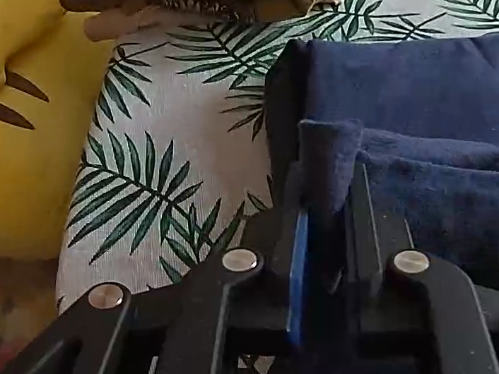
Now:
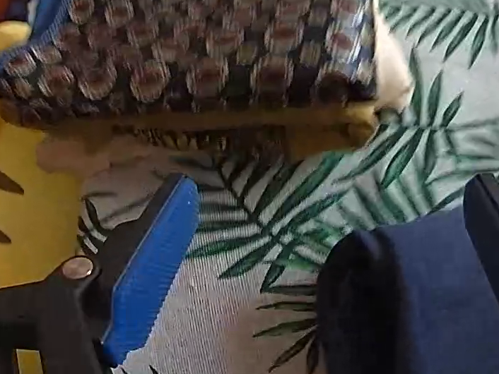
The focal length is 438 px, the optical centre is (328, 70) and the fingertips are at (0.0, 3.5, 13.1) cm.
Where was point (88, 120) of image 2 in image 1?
out of view
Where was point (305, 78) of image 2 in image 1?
out of view
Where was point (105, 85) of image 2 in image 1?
out of view
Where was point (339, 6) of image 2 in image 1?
out of view
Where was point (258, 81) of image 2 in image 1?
out of view
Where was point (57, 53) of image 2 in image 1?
out of view
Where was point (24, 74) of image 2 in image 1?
out of view
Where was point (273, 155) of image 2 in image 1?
[247, 18]
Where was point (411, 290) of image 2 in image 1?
[321, 66]
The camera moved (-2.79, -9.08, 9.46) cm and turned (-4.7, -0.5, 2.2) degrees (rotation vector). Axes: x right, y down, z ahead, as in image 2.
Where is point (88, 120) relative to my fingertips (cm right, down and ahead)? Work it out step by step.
Same point in image 1: out of view, so can't triangulate
Depth ~ 15.9 cm
Right of the camera ~ -9.8 cm
Down from the camera ~ 2.0 cm
Offset = (right, down, depth) - fingertips = (-9.8, 2.0, 15.9) - (0.0, 3.5, 13.1) = (-9.8, -1.5, 2.8) cm
Between the fingers? no
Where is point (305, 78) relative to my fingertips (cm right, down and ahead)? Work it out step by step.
Same point in image 1: out of view, so can't triangulate
Depth ~ 14.8 cm
Right of the camera = (x - centre x) * depth / focal length = (305 - 328) * 14.8 / 438 = -0.8 cm
Down from the camera = (y - centre y) * depth / focal length = (78 - 70) * 14.8 / 438 = 0.3 cm
Offset = (right, down, depth) - fingertips = (-0.8, 0.3, 14.8) - (0.0, 3.5, 13.1) = (-0.8, -3.2, 1.7) cm
Between the fingers? no
